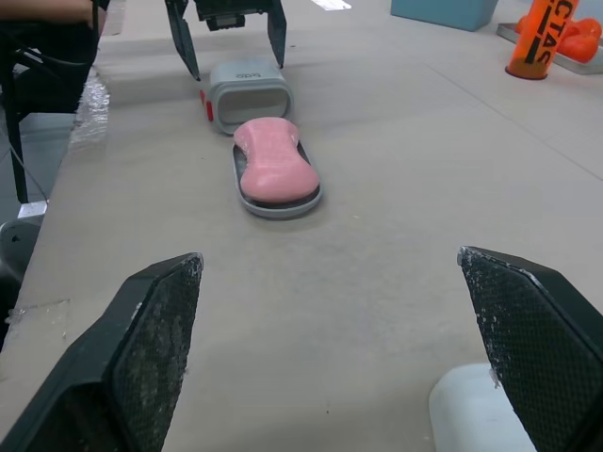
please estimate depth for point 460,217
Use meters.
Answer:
~0.237 m.
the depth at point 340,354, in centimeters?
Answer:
~16.3 cm.
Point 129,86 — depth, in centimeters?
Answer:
~37.4 cm.
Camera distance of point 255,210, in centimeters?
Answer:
~22.8 cm.
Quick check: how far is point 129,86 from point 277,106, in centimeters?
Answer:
~18.2 cm.
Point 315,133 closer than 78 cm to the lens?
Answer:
Yes.
